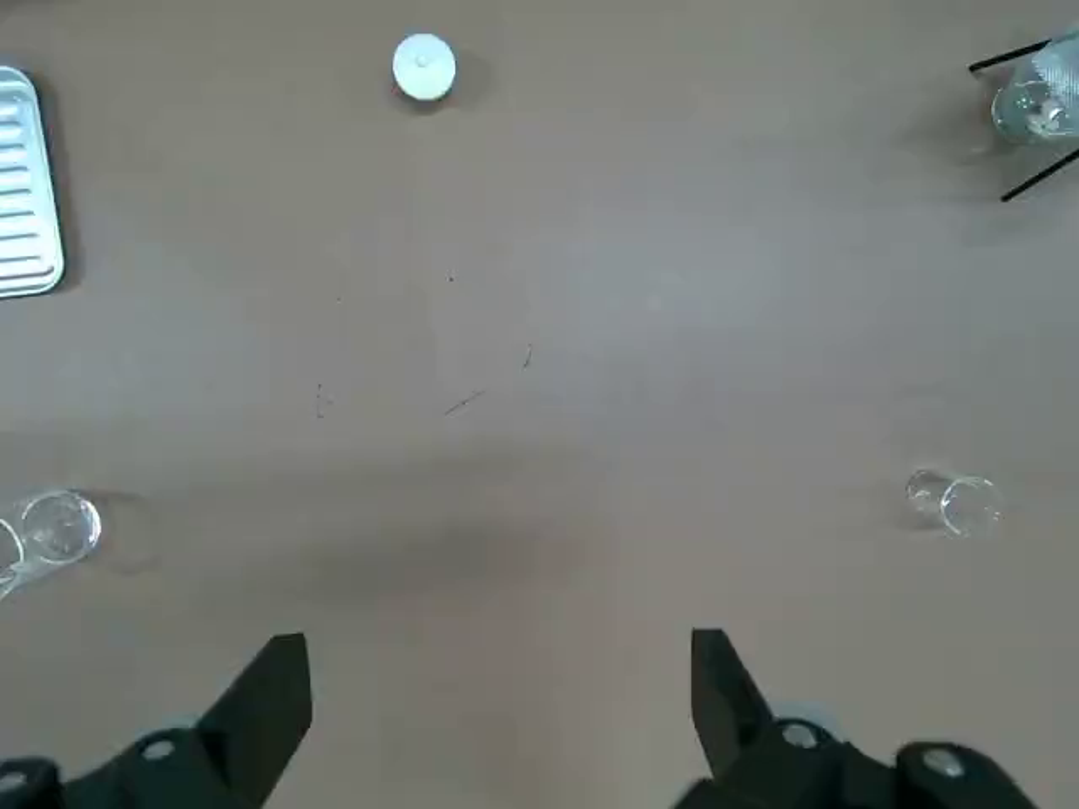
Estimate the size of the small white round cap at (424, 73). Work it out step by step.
Actual size ≈ 5.3 cm
Edges: (424, 34), (424, 100)
Apparent size = 100 − 34 = 66 px
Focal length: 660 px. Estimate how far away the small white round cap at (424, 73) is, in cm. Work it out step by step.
Distance from the camera = focal length × actual size / apparent size = 660 × 5.3 / 66 = 53.0 cm
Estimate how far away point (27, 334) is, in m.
0.602
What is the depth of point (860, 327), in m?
0.586
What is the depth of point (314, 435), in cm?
60.4
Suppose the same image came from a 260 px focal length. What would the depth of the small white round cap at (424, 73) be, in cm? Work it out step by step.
Distance from the camera = focal length × actual size / apparent size = 260 × 5.3 / 66 = 20.9 cm
